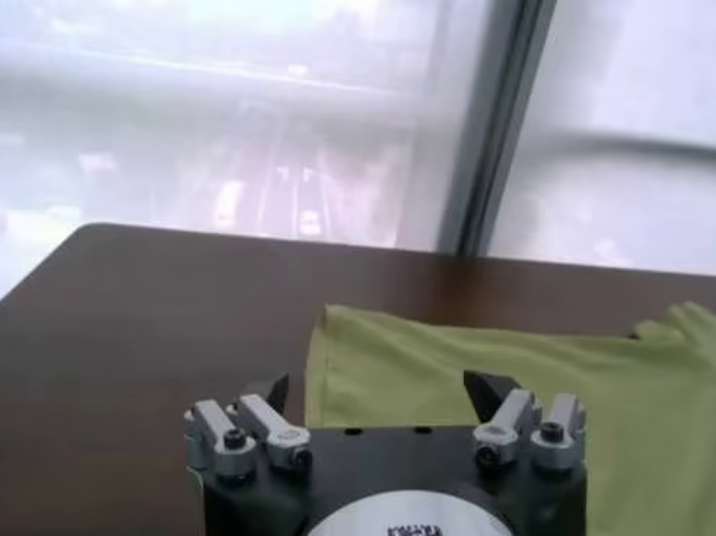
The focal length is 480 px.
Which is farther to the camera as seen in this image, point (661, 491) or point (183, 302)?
point (183, 302)

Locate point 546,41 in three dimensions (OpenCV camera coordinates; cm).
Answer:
(27.6, -33.2, 69.9)

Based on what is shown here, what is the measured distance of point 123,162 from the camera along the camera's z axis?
2.253 feet

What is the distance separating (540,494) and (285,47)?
649 mm

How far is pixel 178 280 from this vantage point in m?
0.485

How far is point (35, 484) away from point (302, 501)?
22.9cm

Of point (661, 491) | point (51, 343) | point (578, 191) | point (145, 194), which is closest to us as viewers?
point (661, 491)

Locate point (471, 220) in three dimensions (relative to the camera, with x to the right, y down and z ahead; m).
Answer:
(0.190, -0.079, 0.802)

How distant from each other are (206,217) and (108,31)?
27.3 cm

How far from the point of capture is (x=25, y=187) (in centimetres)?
67.8

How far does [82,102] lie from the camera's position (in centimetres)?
64.2

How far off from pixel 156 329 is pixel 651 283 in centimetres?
58.6

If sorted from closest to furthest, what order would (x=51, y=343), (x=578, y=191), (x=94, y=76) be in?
(x=51, y=343) → (x=94, y=76) → (x=578, y=191)

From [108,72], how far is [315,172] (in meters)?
0.306

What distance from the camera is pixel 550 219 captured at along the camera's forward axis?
0.836m

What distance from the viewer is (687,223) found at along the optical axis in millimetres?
860

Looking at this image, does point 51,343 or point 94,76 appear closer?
point 51,343

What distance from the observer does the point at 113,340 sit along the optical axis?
1.294 feet

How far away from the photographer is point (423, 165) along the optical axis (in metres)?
0.761

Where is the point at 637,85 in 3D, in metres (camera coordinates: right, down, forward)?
(0.437, -0.285, 0.741)

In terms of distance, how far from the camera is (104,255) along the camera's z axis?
20.12 inches

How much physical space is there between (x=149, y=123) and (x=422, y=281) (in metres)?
0.441

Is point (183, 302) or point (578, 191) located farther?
point (578, 191)
